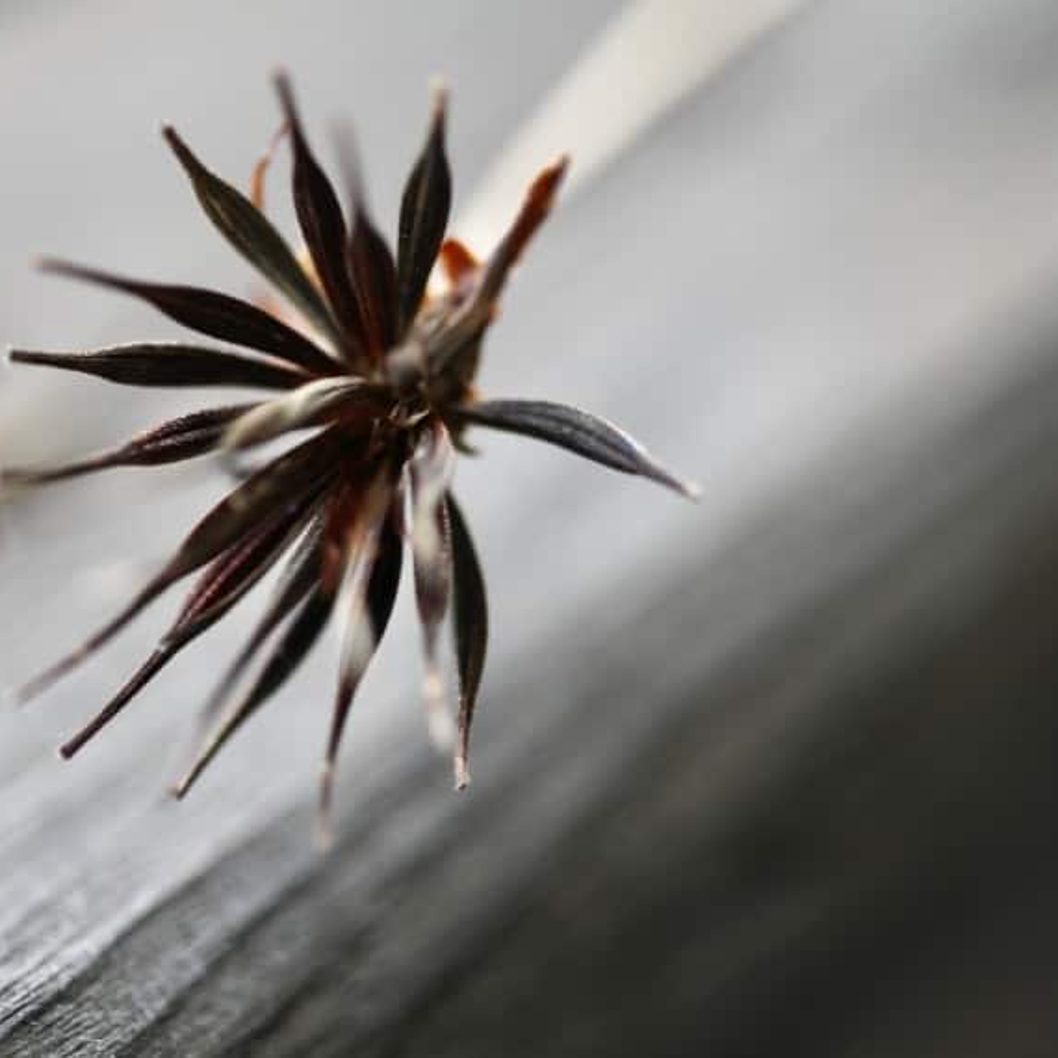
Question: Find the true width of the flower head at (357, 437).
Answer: 1.8 centimeters

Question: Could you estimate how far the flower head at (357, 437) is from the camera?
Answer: 6.9 centimeters

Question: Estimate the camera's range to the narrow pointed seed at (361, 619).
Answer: 6.6 centimeters

